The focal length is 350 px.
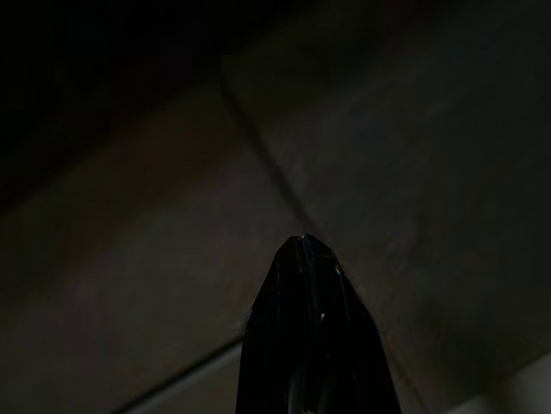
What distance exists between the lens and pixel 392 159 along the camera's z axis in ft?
0.75

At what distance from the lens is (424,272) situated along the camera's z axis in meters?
0.31

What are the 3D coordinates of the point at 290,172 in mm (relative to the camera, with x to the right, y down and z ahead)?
(8, -19, 211)

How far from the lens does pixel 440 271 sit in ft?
1.04

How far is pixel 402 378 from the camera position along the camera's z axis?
43.8cm

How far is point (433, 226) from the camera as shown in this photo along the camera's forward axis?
28.0 cm

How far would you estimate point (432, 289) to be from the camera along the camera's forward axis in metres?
0.33

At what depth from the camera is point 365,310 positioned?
0.273 ft

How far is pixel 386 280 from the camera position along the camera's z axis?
0.30 m

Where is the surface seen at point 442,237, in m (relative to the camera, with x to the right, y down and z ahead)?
(0.138, 0.028, 0.292)

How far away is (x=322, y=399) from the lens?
0.223ft

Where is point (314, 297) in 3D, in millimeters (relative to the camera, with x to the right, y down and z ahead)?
(8, 21, 78)
